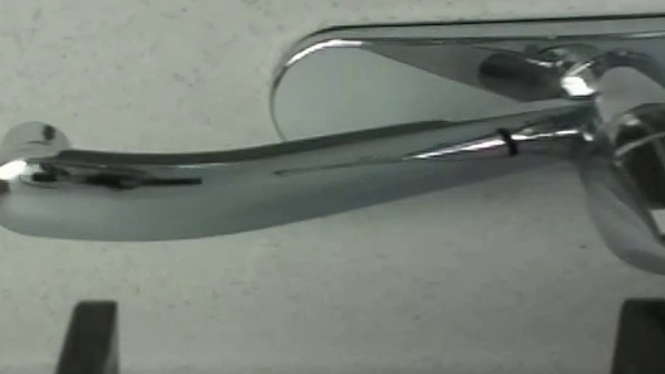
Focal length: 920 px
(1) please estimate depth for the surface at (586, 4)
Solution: 371 mm.
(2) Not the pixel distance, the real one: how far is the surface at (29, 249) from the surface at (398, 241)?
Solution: 168 mm.
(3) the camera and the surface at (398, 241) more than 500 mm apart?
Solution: No.
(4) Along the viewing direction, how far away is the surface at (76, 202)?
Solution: 252 mm.
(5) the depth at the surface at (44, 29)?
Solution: 361 mm.
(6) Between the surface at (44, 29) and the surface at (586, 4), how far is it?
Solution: 209 mm.
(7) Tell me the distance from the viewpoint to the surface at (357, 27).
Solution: 369 mm.
